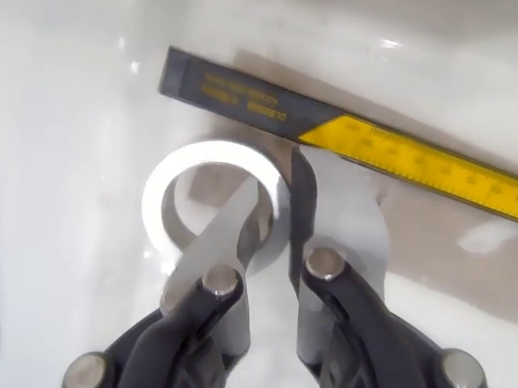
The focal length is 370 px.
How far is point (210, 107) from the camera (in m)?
0.13
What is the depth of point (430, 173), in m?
0.13
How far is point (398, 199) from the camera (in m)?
0.14
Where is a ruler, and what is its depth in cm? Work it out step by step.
Location: (196, 81)
Edge pixels: (369, 167), (384, 125)
Span in pixels = √((384 - 369)² + (167 - 125)²) = 45 px
Physical span ≈ 1.5 cm
Depth = focal length · physical span / span in pixels = 370 · 1.5 / 45 = 12.3 cm
